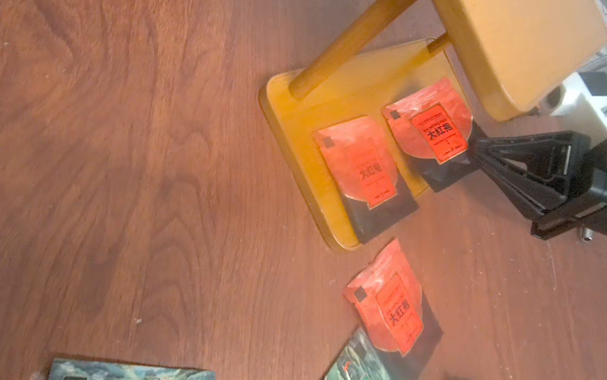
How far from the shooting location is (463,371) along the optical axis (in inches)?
12.80

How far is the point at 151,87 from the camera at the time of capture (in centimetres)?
22.0

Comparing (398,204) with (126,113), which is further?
(398,204)

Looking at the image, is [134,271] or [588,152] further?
[588,152]

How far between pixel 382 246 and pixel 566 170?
0.17 metres

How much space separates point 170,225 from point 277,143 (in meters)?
0.10

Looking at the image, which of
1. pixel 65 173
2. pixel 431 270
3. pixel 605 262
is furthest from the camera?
pixel 605 262

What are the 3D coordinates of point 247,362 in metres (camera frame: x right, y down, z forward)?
(-0.034, 0.095, 0.207)

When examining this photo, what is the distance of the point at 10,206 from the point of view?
0.16 metres

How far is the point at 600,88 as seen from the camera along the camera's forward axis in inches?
14.30

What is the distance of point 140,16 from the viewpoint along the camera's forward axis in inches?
9.01

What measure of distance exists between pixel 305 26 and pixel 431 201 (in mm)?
200

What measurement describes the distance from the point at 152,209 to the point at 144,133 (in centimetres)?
4.4

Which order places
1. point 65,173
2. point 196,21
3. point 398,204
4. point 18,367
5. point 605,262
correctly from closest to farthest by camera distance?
point 18,367 → point 65,173 → point 196,21 → point 398,204 → point 605,262

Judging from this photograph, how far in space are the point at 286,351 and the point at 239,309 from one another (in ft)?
0.14

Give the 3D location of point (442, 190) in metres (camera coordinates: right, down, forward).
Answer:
(0.144, 0.000, 0.385)

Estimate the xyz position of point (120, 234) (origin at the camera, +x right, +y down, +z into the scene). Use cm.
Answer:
(-9.9, 2.3, 18.6)

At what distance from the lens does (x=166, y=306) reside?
0.19 m

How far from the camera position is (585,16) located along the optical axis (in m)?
0.30

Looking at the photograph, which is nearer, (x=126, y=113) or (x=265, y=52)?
(x=126, y=113)

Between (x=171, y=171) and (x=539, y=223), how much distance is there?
13.25 inches

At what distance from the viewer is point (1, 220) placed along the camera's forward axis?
158mm

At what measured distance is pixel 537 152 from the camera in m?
0.34
